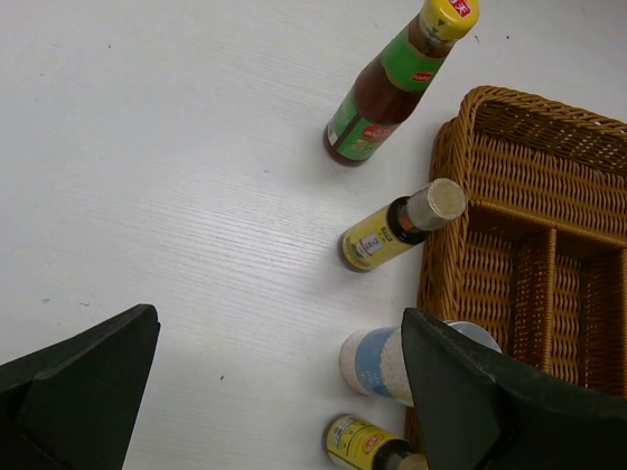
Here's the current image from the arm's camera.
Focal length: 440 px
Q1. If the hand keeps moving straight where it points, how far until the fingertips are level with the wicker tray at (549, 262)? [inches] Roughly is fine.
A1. ~7 in

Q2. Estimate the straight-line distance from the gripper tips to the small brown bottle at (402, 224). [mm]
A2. ~184 mm

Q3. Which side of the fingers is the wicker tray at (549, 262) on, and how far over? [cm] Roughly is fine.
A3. right: 24 cm

